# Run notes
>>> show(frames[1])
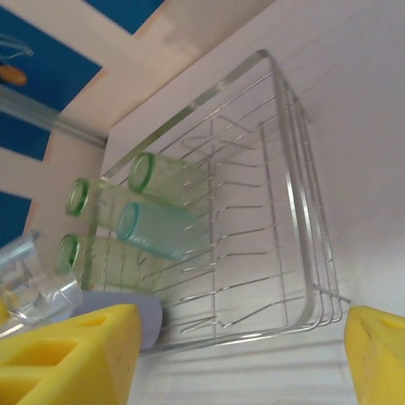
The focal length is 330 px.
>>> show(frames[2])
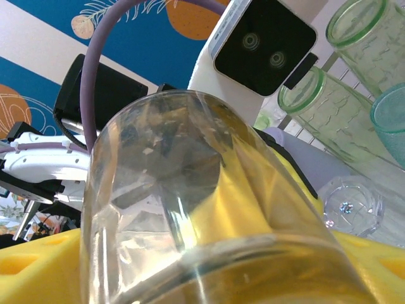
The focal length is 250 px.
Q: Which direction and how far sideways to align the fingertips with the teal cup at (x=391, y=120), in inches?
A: right: 6.8in
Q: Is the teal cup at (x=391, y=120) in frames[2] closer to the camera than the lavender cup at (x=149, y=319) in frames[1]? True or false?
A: true
